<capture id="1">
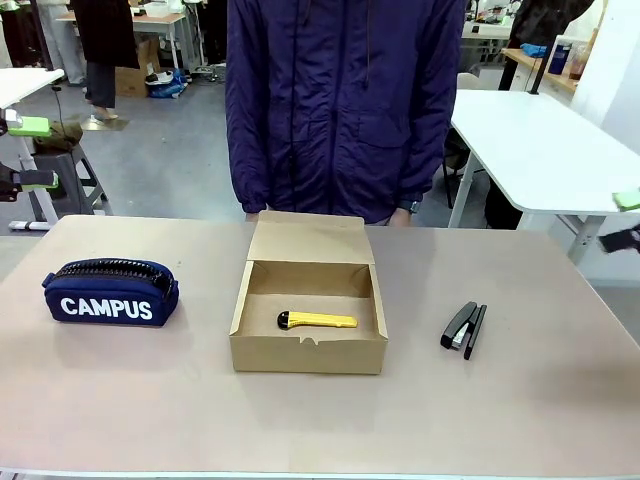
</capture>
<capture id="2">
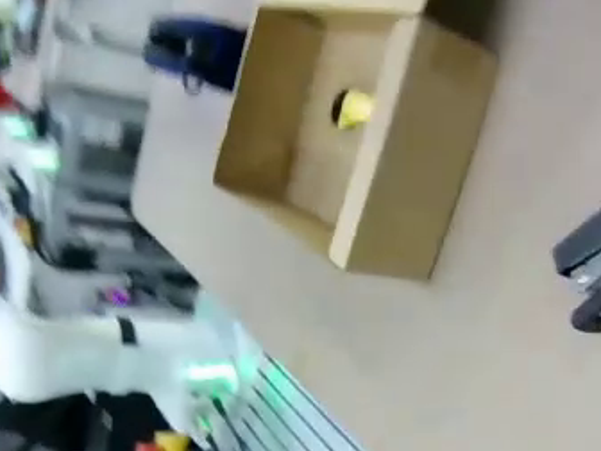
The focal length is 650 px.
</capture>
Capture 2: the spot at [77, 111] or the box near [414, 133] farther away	spot at [77, 111]
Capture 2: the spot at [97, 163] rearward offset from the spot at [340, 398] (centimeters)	178
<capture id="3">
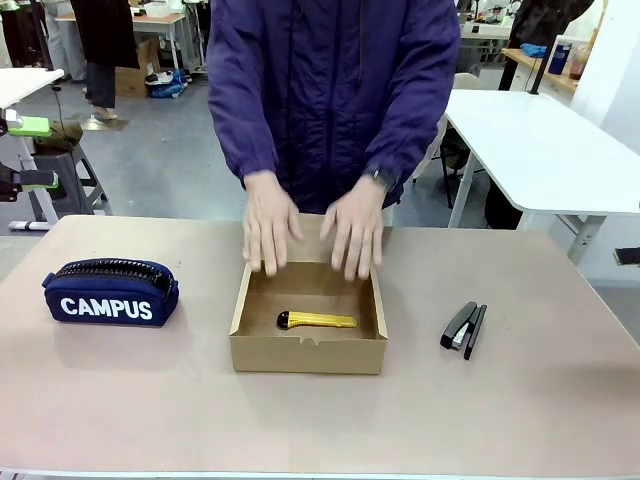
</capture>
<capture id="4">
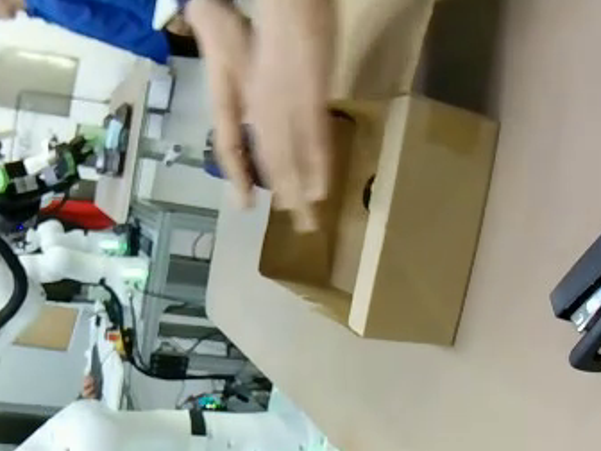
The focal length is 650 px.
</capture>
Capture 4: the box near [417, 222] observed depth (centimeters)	48
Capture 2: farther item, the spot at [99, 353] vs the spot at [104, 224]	spot at [104, 224]
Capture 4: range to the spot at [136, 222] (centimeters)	263
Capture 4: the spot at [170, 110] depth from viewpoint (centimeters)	552
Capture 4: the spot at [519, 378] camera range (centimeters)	43
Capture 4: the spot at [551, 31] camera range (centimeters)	45
